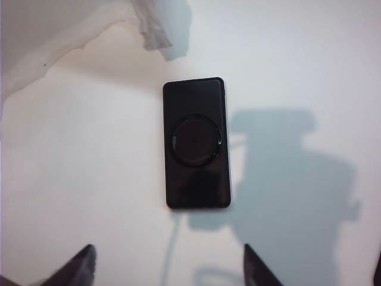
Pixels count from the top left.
Input: How far do the arm's fingertips sit from the power bank at (196, 144) in mm?
Output: 197 mm
